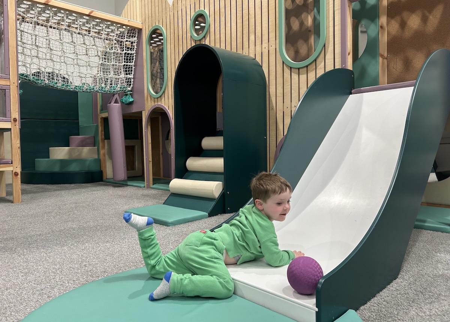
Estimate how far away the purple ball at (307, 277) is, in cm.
133.7
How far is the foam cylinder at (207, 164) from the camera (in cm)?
370.1
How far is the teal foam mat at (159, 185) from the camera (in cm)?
595.1
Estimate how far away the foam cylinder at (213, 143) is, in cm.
385.9
